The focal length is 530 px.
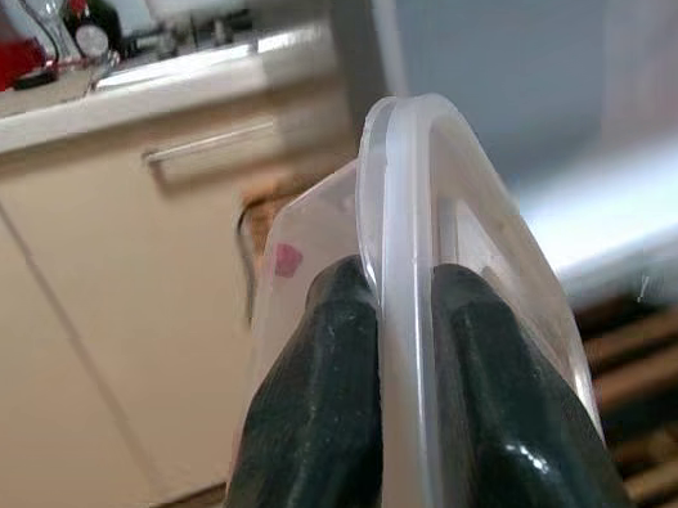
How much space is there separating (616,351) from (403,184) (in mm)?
334

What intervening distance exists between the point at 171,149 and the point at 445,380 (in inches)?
27.13

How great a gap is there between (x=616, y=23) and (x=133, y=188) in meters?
0.616

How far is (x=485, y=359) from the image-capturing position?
0.210 ft

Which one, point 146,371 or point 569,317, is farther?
point 146,371

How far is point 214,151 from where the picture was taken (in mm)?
715

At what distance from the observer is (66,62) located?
1.000 m

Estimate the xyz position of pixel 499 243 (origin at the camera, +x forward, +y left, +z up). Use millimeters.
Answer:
(157, -49, 3)

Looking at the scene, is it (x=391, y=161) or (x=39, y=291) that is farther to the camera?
(x=39, y=291)

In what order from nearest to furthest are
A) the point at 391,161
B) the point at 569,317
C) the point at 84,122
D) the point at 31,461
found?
the point at 391,161, the point at 569,317, the point at 84,122, the point at 31,461

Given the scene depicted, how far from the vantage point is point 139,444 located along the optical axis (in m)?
0.919

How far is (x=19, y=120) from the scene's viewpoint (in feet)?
2.132

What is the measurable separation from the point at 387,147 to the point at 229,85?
62.2 cm

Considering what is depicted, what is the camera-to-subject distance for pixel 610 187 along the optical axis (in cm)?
46.1

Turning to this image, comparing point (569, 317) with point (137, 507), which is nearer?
point (569, 317)

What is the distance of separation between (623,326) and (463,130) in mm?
308

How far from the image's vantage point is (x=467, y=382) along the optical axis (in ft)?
0.208

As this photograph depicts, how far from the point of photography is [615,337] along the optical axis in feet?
1.213

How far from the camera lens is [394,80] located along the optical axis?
0.273 meters

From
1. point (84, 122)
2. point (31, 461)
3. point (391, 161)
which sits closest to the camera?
point (391, 161)

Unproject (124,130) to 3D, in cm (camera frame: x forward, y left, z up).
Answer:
(68.2, 27.8, 16.0)

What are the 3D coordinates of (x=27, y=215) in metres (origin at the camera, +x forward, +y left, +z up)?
(0.708, 0.415, 0.052)

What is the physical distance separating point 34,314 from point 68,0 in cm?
61.0
